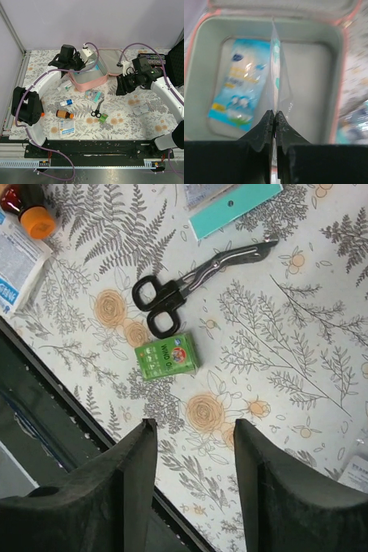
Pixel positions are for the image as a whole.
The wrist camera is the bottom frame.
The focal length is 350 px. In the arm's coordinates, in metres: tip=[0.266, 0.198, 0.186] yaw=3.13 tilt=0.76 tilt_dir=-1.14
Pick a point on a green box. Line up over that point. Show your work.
Green box: pixel (168, 357)
Spot straight below the gripper: (273, 364)
Gap right in the picture ≈ -0.097 m
Gap up in the picture ≈ 0.005 m
Picture right, in the arm's axes = (cos(yaw), sin(yaw)) = (cos(3.13), sin(3.13)) = (-1.000, 0.012)
Picture up, in the arm's axes = (-sin(yaw), cos(yaw)) = (-0.012, -1.000)
Move = gap right × picture right + gap up × picture up = -0.097 × (-1.000, 0.012) + 0.005 × (-0.012, -1.000) = (0.097, -0.006) m
New position = tip + move = (0.266, 0.198) + (0.097, -0.006) = (0.363, 0.192) m
Length of the move = √(0.097² + (-0.006)²) = 0.097 m
Lined up before moving (within 0.02 m)? 0.097 ≥ 0.02, so no
